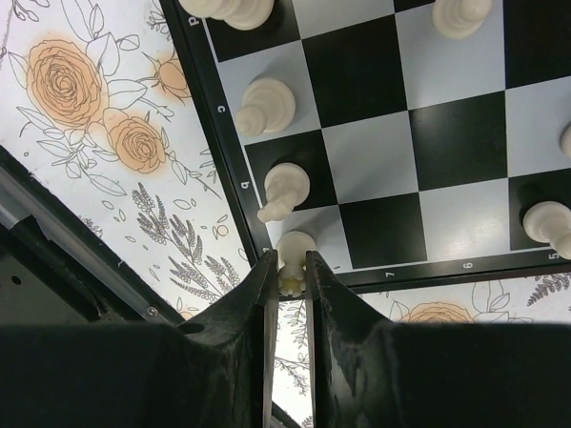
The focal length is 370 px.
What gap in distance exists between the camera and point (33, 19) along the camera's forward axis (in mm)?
161

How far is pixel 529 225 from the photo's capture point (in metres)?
0.13

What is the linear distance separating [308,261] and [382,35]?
0.262 feet

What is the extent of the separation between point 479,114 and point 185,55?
0.352 ft

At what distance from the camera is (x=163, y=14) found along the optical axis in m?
0.15

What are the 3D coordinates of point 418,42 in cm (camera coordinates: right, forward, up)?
(4.4, 12.0, 5.6)

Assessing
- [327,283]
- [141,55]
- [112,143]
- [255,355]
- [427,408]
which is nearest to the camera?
[427,408]

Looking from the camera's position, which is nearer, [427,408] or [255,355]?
[427,408]

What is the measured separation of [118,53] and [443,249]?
0.523 ft

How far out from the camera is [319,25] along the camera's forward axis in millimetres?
124

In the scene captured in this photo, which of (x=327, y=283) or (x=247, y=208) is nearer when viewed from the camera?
(x=327, y=283)

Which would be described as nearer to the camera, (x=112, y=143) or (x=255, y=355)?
(x=255, y=355)

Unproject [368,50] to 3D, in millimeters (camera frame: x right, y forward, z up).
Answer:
(28, 125, 55)

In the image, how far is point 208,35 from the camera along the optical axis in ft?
0.44

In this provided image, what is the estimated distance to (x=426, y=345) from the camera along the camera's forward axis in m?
0.03

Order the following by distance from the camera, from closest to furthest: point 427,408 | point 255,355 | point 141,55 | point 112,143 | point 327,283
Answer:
point 427,408 < point 255,355 < point 327,283 < point 141,55 < point 112,143

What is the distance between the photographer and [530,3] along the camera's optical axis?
11.0 cm

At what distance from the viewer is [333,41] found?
126 millimetres

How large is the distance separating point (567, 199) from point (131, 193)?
190 millimetres

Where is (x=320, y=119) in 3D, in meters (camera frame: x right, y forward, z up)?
(0.013, 0.138, 0.035)

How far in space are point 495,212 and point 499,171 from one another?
0.65 inches

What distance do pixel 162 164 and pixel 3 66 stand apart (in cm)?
8.5

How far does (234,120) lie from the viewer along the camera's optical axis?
0.474 feet
